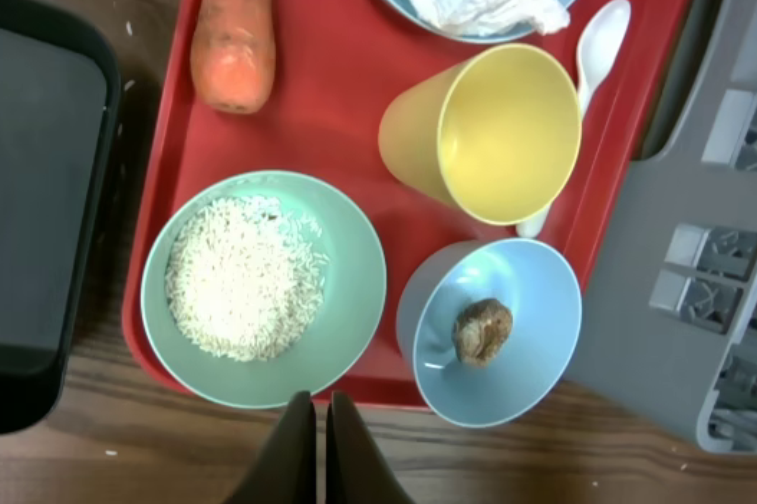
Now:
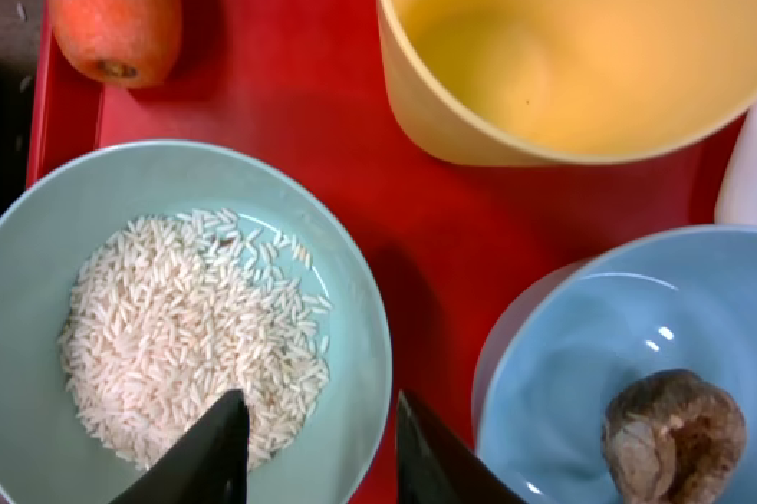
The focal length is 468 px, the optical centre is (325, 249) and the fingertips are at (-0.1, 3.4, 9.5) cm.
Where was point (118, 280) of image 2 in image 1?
[206, 239]
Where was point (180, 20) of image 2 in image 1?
[272, 78]
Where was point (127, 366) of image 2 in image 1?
[215, 294]
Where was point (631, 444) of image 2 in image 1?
[469, 332]
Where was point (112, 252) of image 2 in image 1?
[201, 219]
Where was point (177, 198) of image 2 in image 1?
[249, 189]
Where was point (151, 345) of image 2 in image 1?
[231, 281]
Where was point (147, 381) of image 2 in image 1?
[227, 303]
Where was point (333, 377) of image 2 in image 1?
[326, 300]
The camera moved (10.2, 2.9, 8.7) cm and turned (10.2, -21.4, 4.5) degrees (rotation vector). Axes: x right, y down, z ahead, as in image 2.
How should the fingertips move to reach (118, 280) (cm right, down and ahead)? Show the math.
In image 1: (206, 239)
Lens distortion: small
Corrected for the turn = (206, 239) rotated by (-10.2, 21.4, -4.5) degrees = (386, 325)
Parallax in x = 386 - 118 = 268 px
Pixels from centre = 386 - 325 = 61 px
Depth = (focal length × move right - pixels from centre × move ahead) / parallax = (468 × 10.2 - 61 × 8.7) / 268 = (4773.6 - 530.7) / 268 = 4242.9 / 268 = 15.8 cm
Right of the camera = (x - centre x) × depth / focal length = (118 - 325) × 15.8 / 468 = -7.0 cm
Down from the camera = (y - centre y) × depth / focal length = (280 - 249) × 15.8 / 468 = 1.0 cm
Offset = (right, down, depth) - fingertips = (-7.0, 1.0, 15.8) - (-0.1, 3.4, 9.5) = (-6.9, -2.4, 6.3) cm
Between the fingers? no
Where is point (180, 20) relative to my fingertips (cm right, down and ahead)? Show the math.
In image 1: (272, 78)
Lens distortion: small
Corrected for the turn = (272, 78) rotated by (-10.2, 21.4, -4.5) degrees = (439, 163)
Parallax in x = 439 - 180 = 259 px
Pixels from centre = 439 - 325 = 114 px
Depth = (focal length × move right - pixels from centre × move ahead) / parallax = (468 × 10.2 - 114 × 8.7) / 259 = (4773.6 - 991.8) / 259 = 3781.8 / 259 = 14.6 cm
Right of the camera = (x - centre x) × depth / focal length = (180 - 325) × 14.6 / 468 = -4.5 cm
Down from the camera = (y - centre y) × depth / focal length = (20 - 249) × 14.6 / 468 = -7.1 cm
Offset = (right, down, depth) - fingertips = (-4.5, -7.1, 14.6) - (-0.1, 3.4, 9.5) = (-4.4, -10.5, 5.1) cm
Between the fingers? no
